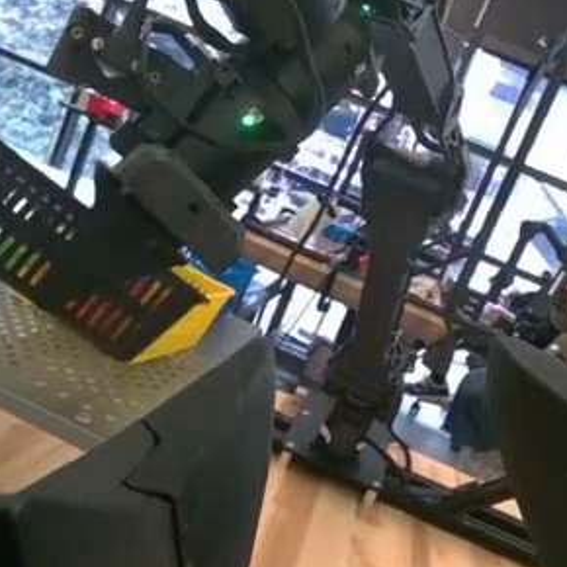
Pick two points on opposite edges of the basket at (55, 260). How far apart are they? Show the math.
Real size ≈ 5.3 cm
Edges: (30, 299), (89, 209)
Apparent size = sqrt((89 - 30)^2 + (299 - 209)^2) = 108 px
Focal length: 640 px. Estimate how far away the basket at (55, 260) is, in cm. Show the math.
Depth = focal length * real size / apparent size = 640 * 5.3 / 108 = 31.4 cm
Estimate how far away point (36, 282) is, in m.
0.306
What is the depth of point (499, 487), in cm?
74.0
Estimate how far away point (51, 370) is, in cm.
39.8
